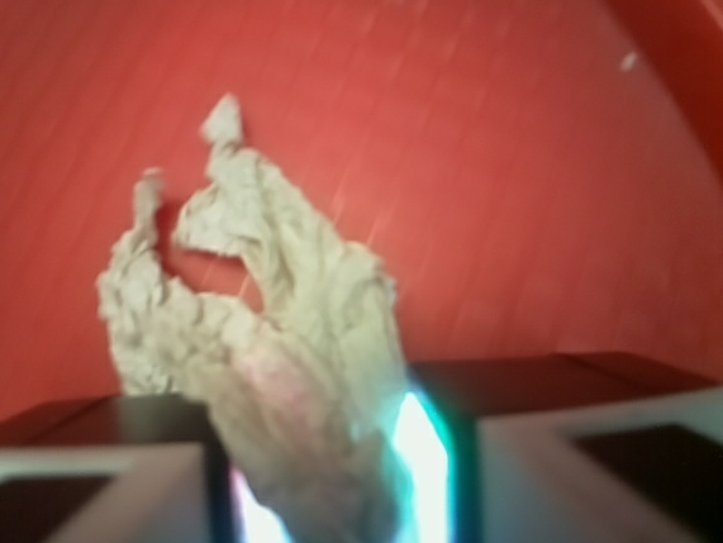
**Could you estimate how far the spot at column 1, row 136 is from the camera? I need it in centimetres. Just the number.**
7.4

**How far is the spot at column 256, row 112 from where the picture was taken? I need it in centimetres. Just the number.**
7.5

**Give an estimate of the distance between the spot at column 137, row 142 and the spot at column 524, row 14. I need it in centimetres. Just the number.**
7.8

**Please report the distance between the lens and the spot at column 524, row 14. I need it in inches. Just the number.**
3.1

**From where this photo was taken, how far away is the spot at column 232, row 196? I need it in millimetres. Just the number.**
66

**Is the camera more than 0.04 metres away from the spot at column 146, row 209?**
yes

